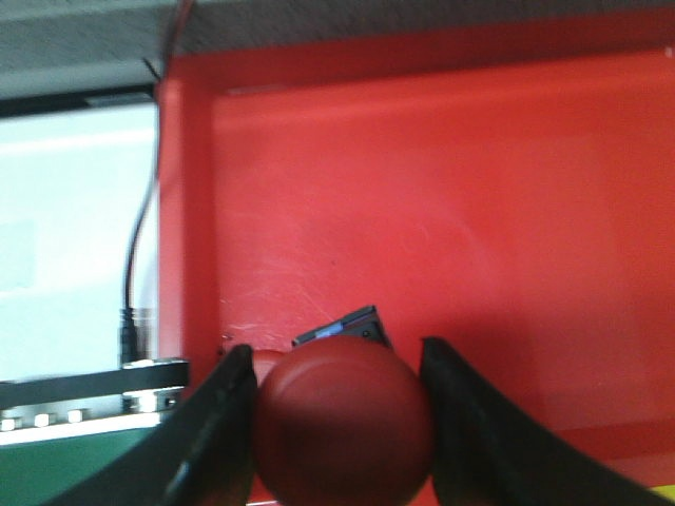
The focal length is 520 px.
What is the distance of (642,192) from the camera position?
0.974 feet

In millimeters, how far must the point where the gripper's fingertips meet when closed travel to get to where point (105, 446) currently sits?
137

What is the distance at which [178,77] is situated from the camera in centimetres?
29.3

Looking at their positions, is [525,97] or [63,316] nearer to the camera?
[63,316]

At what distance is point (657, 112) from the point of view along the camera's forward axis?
0.309 meters

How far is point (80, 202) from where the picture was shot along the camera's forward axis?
30.8cm

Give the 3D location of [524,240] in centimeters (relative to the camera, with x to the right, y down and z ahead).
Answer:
(10.6, 0.0, 29.1)

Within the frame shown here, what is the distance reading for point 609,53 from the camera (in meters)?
0.315

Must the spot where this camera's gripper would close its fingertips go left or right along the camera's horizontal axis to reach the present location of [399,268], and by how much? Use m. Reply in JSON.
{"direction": "right", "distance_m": 0.033}

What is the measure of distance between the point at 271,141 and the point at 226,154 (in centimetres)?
2.8

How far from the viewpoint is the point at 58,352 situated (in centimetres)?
28.2

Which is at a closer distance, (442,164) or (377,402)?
(377,402)

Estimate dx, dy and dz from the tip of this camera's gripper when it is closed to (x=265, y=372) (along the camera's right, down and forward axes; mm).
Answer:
(-28, 17, 76)

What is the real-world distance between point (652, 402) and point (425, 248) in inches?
5.37

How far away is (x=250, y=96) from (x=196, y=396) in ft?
0.850

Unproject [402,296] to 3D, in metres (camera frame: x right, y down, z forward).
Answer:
(0.038, 0.031, 0.286)

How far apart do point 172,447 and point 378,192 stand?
0.786 feet

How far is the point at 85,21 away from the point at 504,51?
22.3 centimetres

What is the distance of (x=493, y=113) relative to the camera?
0.312 m

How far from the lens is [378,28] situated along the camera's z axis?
0.263 metres

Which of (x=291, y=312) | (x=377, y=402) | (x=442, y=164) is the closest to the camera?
(x=377, y=402)

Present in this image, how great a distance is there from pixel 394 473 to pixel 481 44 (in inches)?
10.37

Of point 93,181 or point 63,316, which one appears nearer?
point 63,316

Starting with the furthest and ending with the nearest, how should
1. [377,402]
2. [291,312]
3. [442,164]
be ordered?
[442,164], [291,312], [377,402]

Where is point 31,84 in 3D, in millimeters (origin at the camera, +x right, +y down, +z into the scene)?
(-177, -91, 307)

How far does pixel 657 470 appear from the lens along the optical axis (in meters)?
0.236

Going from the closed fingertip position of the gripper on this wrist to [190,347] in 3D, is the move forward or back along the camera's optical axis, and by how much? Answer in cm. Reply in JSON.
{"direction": "forward", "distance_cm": 13.7}
